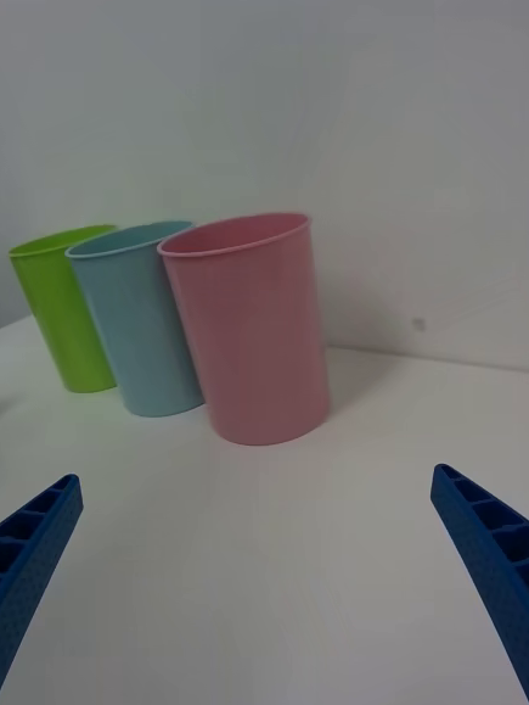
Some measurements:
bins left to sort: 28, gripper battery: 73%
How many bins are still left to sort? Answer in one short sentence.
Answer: There are 28 bins left to sort.
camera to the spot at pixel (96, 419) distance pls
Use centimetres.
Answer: 63.4 cm.
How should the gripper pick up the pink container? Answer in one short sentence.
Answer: Grip it gently by the rim so its wall isn't squashed.
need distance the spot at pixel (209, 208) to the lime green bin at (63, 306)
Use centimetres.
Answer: 24.2 cm.
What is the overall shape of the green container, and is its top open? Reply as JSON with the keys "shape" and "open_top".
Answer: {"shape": "tapered cylinder", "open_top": true}
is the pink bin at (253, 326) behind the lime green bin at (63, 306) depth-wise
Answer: No.
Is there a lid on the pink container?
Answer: No, it has no lid.
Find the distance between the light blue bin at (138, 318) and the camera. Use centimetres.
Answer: 54.2 cm.
